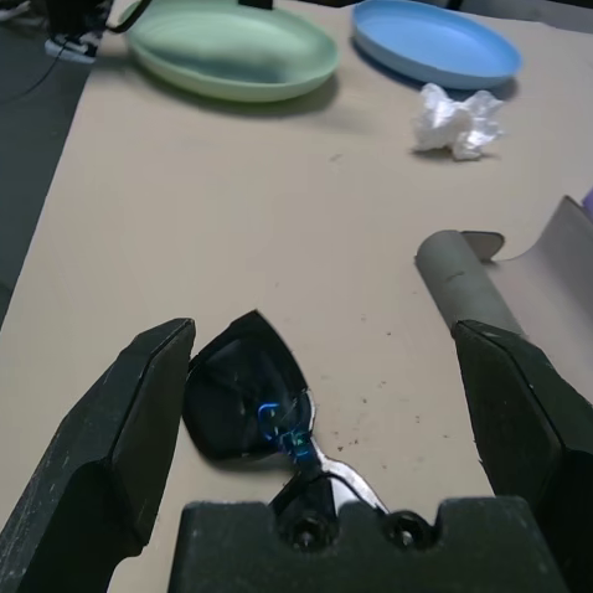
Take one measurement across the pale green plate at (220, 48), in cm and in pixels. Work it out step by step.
Real size: about 17.5 cm
Endpoints: (128, 32), (333, 69)
Apparent size = sqrt((333 - 128)^2 + (69 - 32)^2) = 208 px
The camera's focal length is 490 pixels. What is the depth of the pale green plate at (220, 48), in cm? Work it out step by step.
Distance from the camera = focal length * real size / apparent size = 490 * 17.5 / 208 = 41.2 cm
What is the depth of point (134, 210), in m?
0.268
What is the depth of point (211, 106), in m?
0.359
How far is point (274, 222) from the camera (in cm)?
28.6
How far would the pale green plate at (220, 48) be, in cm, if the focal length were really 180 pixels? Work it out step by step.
Distance from the camera = focal length * real size / apparent size = 180 * 17.5 / 208 = 15.1 cm
